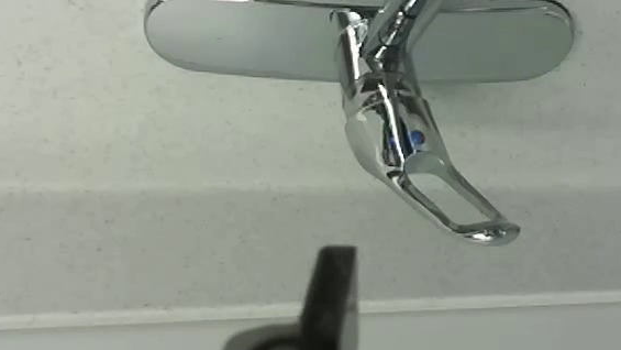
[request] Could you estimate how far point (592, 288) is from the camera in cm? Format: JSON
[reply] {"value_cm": 53.4}
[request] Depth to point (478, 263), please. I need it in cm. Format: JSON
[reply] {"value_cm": 54.2}
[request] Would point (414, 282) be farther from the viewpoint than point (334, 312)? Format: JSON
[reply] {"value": true}
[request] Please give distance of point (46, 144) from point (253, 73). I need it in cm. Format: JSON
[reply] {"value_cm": 14.5}
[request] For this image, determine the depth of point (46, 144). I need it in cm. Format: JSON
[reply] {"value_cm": 53.5}
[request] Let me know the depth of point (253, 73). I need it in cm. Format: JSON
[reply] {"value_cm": 48.8}
